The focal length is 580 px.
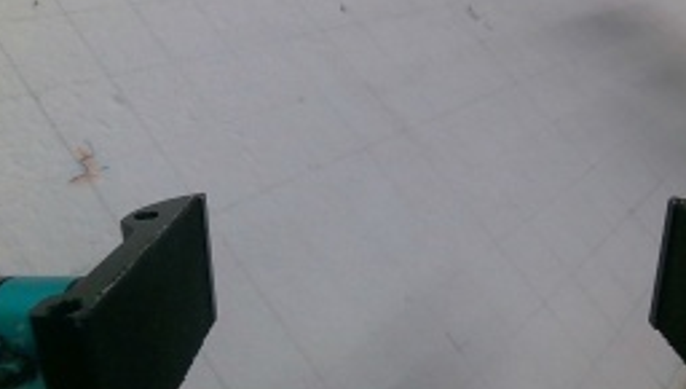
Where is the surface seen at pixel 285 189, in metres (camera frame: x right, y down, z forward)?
(-0.015, -0.001, 0.160)

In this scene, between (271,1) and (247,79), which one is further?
(271,1)

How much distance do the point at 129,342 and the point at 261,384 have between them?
5.9 cm

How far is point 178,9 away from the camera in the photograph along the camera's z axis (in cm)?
18.2

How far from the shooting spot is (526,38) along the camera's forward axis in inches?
10.77

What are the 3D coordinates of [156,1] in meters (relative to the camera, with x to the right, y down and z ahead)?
(-0.056, -0.058, 0.179)

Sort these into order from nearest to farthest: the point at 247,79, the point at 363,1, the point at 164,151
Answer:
1. the point at 164,151
2. the point at 247,79
3. the point at 363,1

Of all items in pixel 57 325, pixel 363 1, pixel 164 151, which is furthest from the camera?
pixel 363 1

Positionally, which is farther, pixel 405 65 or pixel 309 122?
pixel 405 65

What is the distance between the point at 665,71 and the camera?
331mm

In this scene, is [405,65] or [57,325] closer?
[57,325]

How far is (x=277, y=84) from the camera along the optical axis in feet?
0.598

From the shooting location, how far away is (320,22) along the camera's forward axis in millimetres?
209

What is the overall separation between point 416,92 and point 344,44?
0.031 meters

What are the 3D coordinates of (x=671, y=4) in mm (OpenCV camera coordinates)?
(239, -139, 408)

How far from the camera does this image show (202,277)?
0.328 feet

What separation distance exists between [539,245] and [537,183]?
0.094ft

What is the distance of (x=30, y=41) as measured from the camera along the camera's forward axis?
0.496 feet

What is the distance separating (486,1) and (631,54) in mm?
105

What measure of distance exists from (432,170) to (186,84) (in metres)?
0.081

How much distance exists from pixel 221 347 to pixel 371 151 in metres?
0.081

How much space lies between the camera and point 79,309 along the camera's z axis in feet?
0.212

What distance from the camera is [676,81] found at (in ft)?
1.076
